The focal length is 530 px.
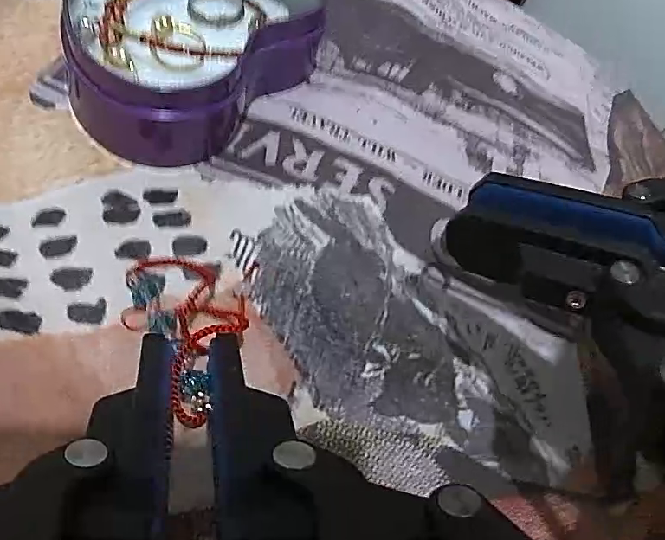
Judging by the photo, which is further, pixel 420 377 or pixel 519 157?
pixel 519 157

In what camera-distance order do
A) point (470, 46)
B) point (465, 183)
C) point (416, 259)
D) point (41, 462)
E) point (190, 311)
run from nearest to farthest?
point (41, 462), point (190, 311), point (416, 259), point (465, 183), point (470, 46)

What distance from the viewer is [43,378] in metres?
0.111

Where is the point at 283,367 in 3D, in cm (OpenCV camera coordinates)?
(-1.2, 2.5, 13.8)

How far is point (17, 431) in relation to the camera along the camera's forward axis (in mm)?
98

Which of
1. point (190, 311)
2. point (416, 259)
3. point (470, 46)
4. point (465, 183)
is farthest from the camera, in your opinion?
point (470, 46)

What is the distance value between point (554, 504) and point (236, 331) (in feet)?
0.348

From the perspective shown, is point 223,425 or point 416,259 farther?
point 416,259

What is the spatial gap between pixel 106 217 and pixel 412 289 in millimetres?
94

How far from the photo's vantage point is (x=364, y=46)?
0.217m

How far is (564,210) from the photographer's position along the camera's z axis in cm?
12.5

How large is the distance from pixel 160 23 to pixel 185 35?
0.011 metres

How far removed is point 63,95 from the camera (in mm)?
164

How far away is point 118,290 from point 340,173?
0.081 m

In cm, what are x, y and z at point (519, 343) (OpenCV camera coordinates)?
(6.1, 2.4, 16.3)

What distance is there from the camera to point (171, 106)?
142mm

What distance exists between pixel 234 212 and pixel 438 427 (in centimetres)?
8.6

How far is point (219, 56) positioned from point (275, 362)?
9.4cm

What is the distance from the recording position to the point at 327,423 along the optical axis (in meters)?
0.134

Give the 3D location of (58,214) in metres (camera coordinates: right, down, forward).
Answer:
(-0.079, -0.016, 0.139)

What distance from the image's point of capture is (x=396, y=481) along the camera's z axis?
128mm

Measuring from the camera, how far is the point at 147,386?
0.094 meters

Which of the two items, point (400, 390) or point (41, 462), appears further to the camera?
point (400, 390)
